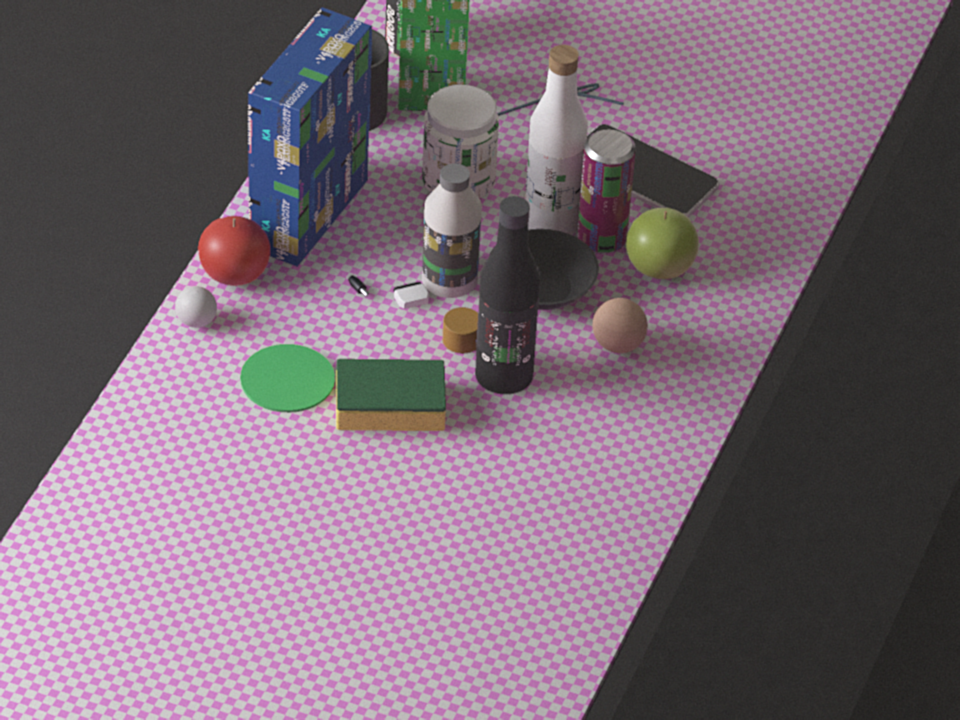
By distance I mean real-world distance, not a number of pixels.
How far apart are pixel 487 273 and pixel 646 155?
415 millimetres

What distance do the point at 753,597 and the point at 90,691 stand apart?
66.8 centimetres

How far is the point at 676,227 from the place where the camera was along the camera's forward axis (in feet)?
14.225

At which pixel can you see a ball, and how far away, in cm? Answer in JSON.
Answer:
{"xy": [620, 325], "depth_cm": 425.5}

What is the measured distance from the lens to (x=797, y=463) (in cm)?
413.4

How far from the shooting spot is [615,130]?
434.1 centimetres

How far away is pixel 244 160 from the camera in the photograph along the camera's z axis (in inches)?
224.86

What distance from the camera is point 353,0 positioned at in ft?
19.580

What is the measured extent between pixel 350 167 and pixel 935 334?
0.770 m

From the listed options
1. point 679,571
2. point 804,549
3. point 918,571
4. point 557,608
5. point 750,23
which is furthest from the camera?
point 918,571

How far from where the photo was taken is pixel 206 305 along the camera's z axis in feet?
14.009

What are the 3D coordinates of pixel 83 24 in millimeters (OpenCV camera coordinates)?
(-561, -475, 5905)

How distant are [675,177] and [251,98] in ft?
1.671

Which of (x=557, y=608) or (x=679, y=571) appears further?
(x=557, y=608)

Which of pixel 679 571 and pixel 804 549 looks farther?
pixel 804 549

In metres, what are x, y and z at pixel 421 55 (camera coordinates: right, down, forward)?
(-0.063, -0.328, 4.499)

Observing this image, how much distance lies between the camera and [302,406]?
4.215 meters

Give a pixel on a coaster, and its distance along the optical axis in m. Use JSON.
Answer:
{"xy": [287, 378], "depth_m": 4.243}

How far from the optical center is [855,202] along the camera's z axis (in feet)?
13.463
